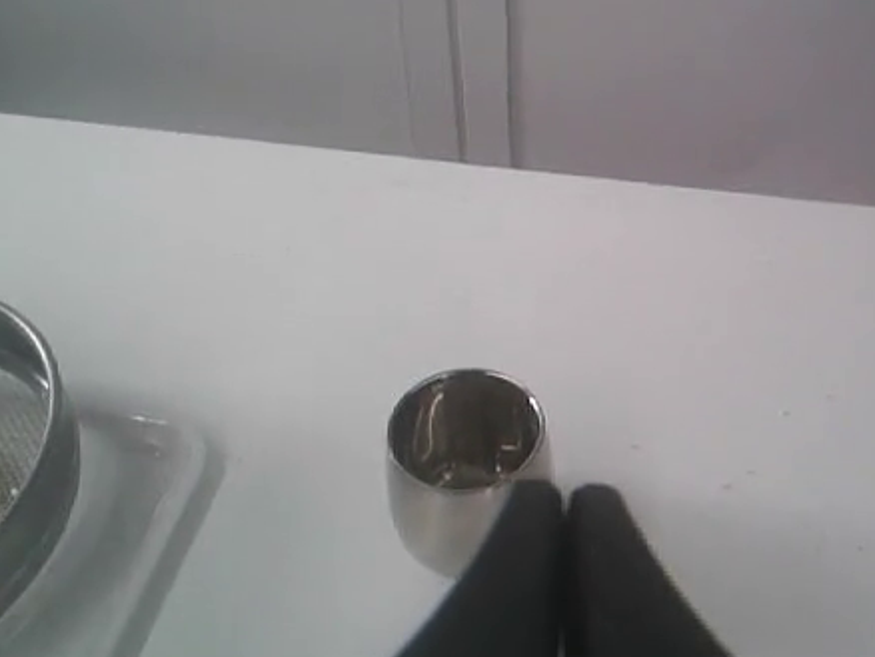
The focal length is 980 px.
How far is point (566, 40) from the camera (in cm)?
111.1
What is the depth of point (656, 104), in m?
1.145
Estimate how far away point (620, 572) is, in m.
0.093
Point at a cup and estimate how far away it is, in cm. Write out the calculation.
Pixel: (468, 436)
Endpoints: (396, 522), (524, 387)
Span in pixels = sqrt((524 - 396)^2 + (522 - 387)^2) = 186 px
Real span: about 8.2 cm
Depth = focal length * real span / span in pixels = 980 * 8.2 / 186 = 43.2 cm
